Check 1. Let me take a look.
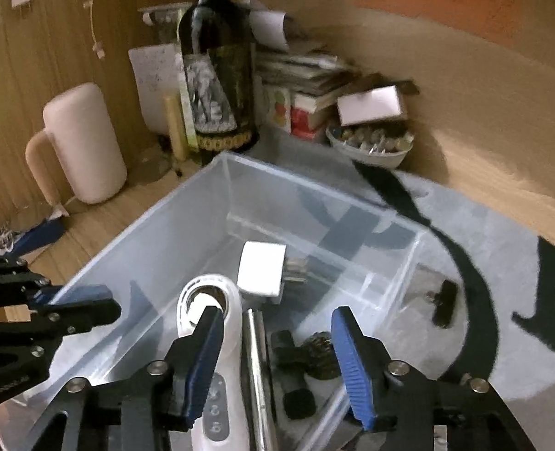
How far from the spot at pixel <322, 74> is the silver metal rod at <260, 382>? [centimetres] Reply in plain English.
The direct distance between the silver metal rod at <260, 382> and the spot at pixel <322, 74> works out to 28.6 cm.

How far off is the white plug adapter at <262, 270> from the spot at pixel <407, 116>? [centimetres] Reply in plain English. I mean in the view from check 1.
The direct distance between the spot at pixel <407, 116> and the white plug adapter at <262, 270> works out to 29.2 cm.

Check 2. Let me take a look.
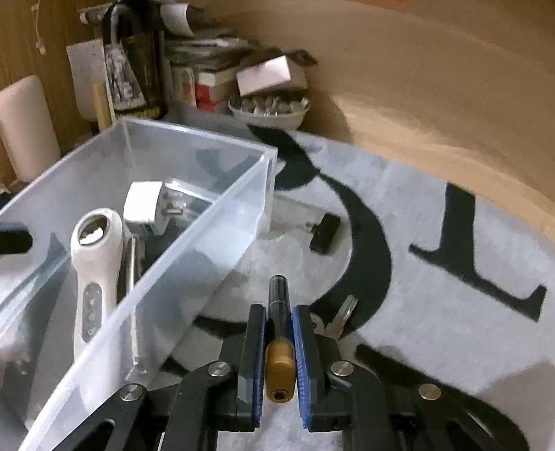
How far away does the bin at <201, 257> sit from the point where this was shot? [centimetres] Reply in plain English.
The bin at <201, 257> appears at a camera distance of 15.3 cm.

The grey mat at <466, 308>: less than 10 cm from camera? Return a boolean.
False

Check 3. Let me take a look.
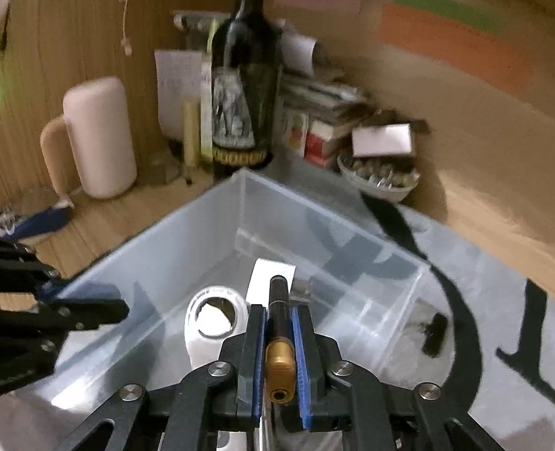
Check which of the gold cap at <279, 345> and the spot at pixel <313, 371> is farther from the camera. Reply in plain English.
Of the gold cap at <279, 345> and the spot at pixel <313, 371>, the more distant from the viewpoint is the gold cap at <279, 345>.

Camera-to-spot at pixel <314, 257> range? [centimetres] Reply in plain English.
The spot at pixel <314, 257> sits 23.0 cm from the camera.

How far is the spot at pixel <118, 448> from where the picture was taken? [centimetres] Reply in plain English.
Seen from the camera, the spot at pixel <118, 448> lies at a depth of 4.1 cm.

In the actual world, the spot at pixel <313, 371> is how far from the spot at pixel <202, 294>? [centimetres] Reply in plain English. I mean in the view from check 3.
The real-world distance between the spot at pixel <313, 371> and the spot at pixel <202, 294> is approximately 12.4 cm.

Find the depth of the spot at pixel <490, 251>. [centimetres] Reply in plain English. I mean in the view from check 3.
The spot at pixel <490, 251> is at a depth of 33.1 cm.

